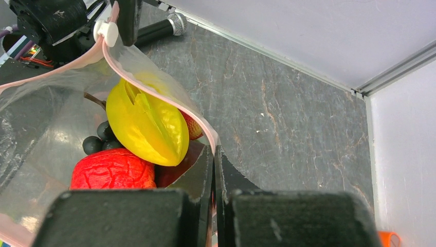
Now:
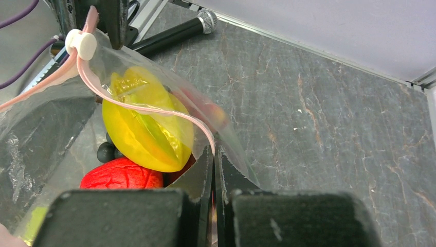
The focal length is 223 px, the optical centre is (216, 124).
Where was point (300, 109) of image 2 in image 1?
[263, 113]
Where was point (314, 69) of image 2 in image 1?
[276, 75]
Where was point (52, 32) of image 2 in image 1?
[3, 21]
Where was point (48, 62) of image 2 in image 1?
[1, 56]
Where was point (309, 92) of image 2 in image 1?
[271, 97]
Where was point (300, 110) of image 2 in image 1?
[262, 114]
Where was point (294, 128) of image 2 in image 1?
[257, 130]
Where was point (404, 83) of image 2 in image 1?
[349, 90]
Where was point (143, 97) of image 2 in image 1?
moved
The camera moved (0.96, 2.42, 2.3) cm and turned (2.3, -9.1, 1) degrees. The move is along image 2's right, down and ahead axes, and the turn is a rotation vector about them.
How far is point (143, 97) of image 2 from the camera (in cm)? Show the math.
Same point in image 1: it moved, so can't triangulate
Estimated depth ≈ 16.3 cm
